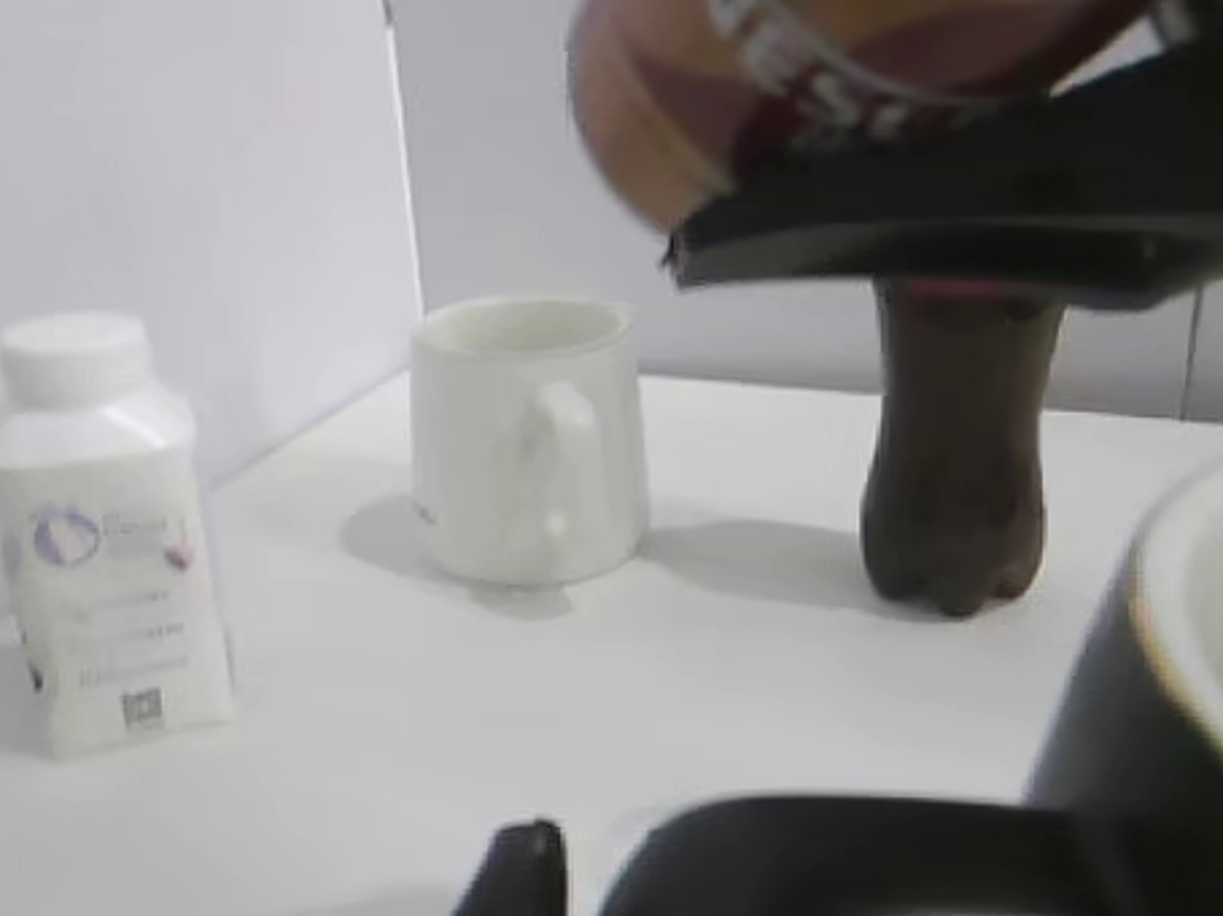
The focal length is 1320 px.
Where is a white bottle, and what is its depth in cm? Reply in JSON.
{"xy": [106, 532], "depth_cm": 37.6}
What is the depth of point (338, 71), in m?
0.66
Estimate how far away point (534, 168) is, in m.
0.72
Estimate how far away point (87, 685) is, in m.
0.39
